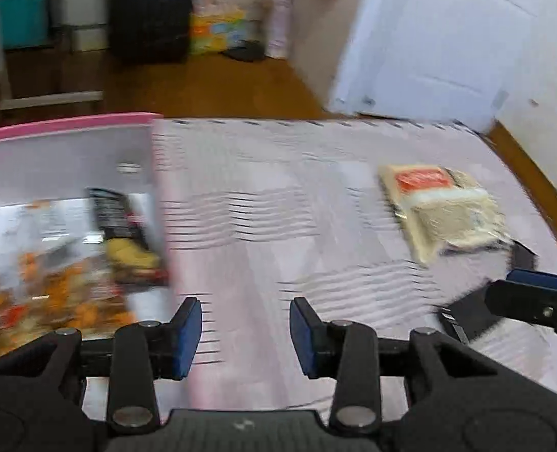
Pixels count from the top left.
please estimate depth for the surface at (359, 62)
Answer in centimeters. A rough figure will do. 136 centimeters
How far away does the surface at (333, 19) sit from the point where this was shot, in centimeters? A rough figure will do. 134 centimeters
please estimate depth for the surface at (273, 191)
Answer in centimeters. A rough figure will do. 48 centimeters
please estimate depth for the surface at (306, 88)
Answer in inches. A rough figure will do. 64 inches
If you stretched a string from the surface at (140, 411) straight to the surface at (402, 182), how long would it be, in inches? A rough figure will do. 19 inches
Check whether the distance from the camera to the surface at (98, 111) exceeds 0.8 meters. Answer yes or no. yes
